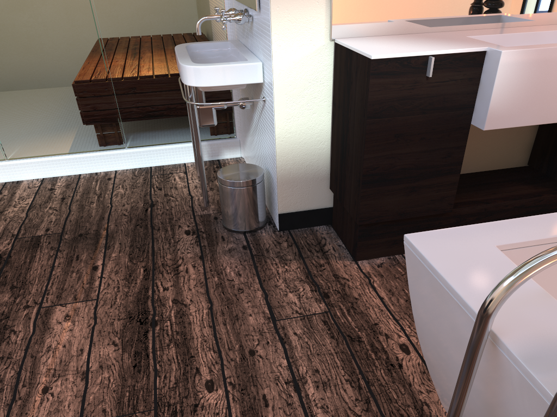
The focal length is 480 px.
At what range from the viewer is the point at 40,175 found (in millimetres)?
2916

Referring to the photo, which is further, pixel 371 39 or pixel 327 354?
pixel 371 39

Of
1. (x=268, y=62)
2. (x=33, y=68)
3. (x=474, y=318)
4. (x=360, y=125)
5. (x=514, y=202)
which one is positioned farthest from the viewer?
(x=33, y=68)

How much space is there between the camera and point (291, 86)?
76.1 inches

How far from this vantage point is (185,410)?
144 centimetres

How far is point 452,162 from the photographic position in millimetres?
1849

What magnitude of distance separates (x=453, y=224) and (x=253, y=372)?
109cm

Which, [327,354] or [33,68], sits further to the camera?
[33,68]

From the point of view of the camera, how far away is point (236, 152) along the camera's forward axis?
3124 mm

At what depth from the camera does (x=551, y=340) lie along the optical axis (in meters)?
0.70

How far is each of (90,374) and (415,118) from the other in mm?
1403

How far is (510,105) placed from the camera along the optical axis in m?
1.68

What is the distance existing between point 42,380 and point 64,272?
0.61 meters

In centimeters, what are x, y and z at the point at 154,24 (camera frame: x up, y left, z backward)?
(112, 68, -265)

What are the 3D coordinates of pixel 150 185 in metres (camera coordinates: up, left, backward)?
(0.25, 0.74, -2.80)

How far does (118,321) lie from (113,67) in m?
1.60

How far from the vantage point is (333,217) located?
7.51ft

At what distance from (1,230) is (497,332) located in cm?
238

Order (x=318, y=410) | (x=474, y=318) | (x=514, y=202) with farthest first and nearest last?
(x=514, y=202), (x=318, y=410), (x=474, y=318)

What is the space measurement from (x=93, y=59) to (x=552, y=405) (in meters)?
2.74

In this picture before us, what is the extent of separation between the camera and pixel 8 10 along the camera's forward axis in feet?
8.08

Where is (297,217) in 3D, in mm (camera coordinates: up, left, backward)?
(49, -89, -2275)

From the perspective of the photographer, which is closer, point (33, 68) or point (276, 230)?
point (276, 230)
